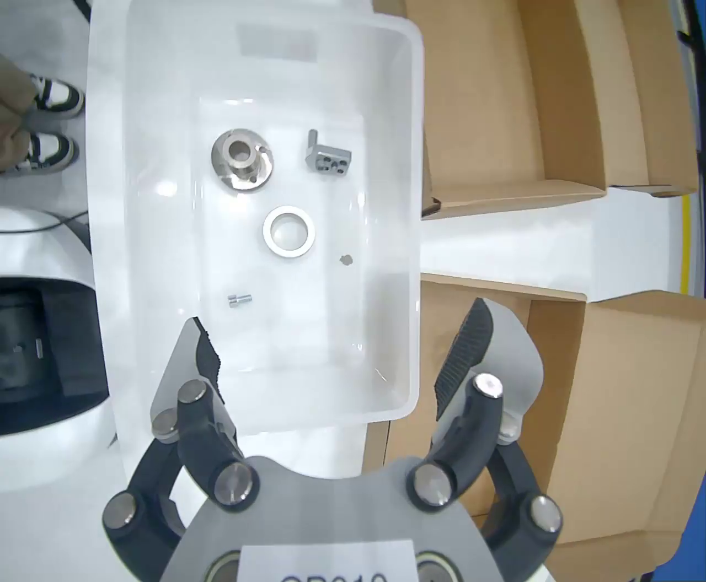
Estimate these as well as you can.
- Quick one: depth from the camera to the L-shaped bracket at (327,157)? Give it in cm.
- 25.9 cm
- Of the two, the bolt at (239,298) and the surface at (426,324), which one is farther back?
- the surface at (426,324)
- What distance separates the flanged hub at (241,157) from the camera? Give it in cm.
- 25.0 cm
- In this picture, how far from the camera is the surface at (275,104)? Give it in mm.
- 258 mm
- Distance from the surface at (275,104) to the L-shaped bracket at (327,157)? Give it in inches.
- 3.0 in
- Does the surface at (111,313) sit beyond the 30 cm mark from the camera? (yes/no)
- no
